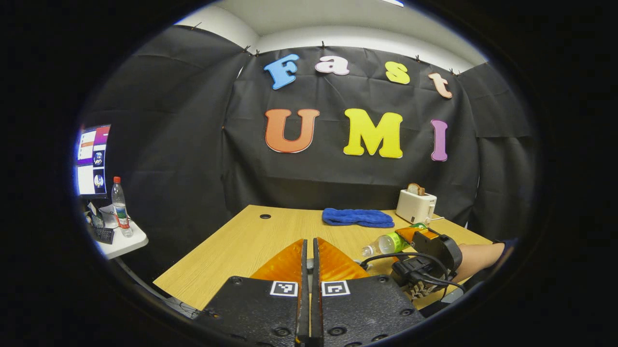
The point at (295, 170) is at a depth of 32.0 inches.
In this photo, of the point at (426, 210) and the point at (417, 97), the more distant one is the point at (417, 97).
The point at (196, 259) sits 11.1 inches from the camera.
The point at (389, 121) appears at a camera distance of 28.8 inches.
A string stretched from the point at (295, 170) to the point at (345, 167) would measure 10.4 inches.
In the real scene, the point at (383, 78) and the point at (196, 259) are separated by 52.8 inches, point to point.
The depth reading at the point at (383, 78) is 28.0 inches.
